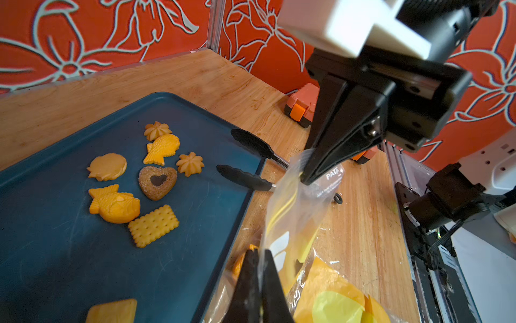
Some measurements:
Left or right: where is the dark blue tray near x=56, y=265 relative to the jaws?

Left.

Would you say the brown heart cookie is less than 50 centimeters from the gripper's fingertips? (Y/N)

Y.

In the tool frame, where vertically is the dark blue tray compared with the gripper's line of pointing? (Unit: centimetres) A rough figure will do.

Down by 8 centimeters.

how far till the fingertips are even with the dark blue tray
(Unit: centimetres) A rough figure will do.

5 centimeters.

